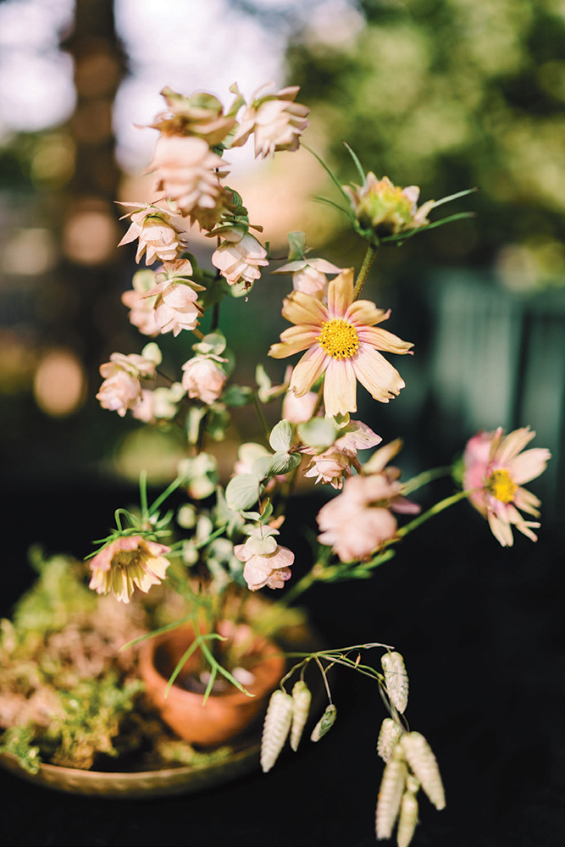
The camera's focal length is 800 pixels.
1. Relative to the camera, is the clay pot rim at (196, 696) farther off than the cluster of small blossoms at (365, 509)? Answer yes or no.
Yes.
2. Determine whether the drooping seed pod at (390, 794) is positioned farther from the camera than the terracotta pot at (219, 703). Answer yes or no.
No.
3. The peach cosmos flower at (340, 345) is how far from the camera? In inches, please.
12.2
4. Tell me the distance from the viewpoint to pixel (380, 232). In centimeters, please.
29.0
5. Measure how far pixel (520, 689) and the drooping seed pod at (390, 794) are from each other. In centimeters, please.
21.9
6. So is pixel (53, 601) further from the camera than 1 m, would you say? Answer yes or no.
No.
